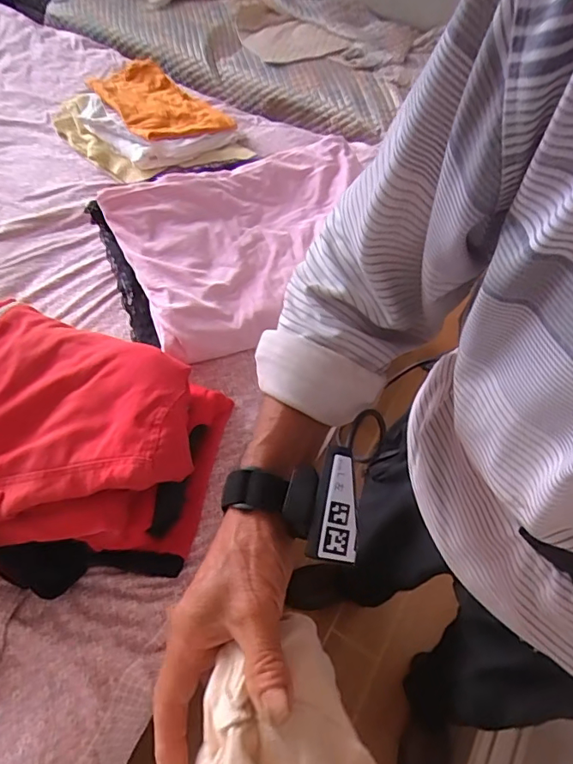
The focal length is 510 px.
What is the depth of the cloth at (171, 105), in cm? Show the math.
Opposite edges: (88, 81), (235, 127)
Physical size ≈ 32.1 cm
Apparent size = √((235 - 88)² + (127 - 81)²) = 154 px
Distance = focal length · physical size / apparent size = 510 · 32.1 / 154 = 106.3 cm
